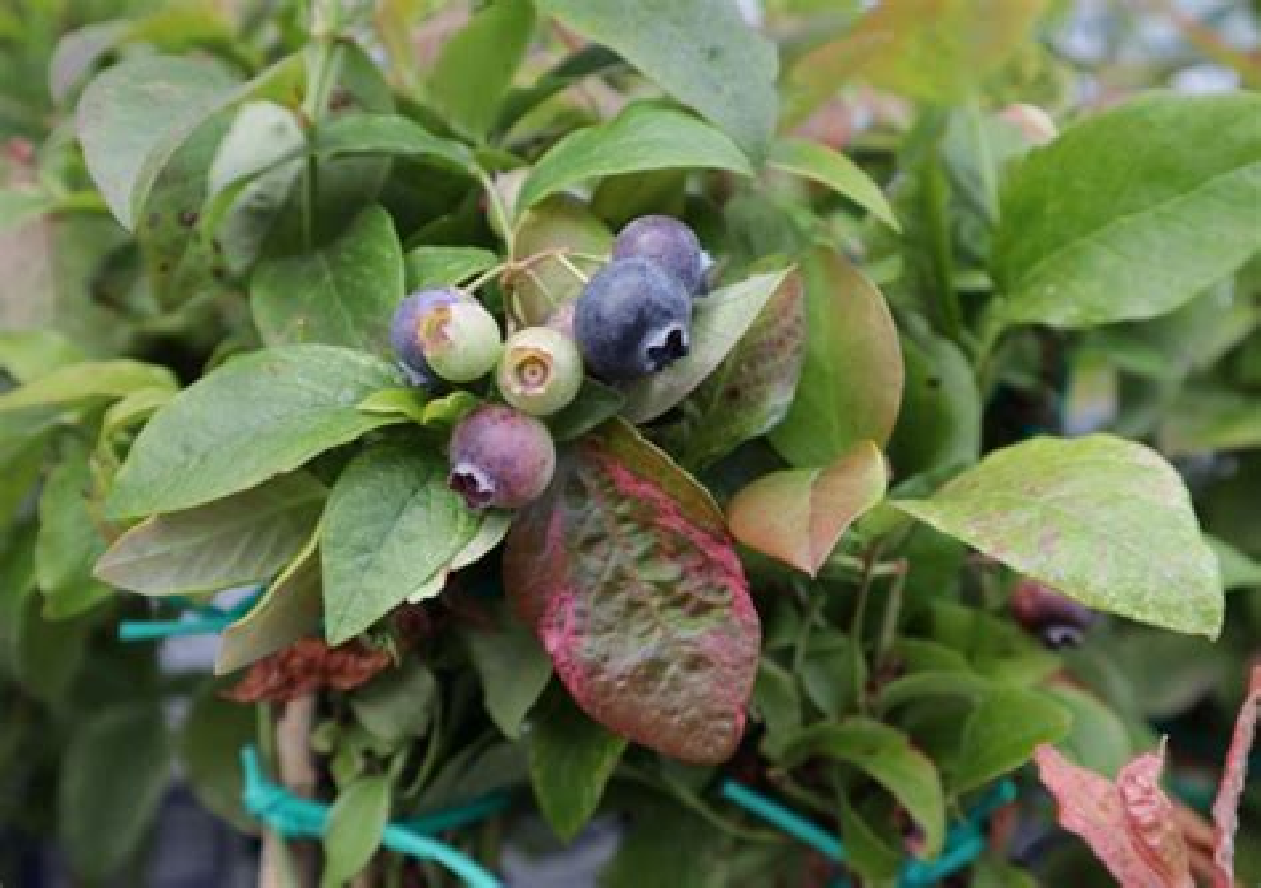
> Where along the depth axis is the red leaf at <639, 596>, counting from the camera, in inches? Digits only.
12.3
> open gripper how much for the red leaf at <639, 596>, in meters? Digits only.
0.027
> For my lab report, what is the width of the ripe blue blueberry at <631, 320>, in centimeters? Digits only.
1.5
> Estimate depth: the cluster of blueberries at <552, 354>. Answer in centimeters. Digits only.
29.9
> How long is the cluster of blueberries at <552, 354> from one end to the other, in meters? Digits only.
0.039
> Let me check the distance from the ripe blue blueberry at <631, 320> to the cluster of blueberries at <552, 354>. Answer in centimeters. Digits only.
1.1
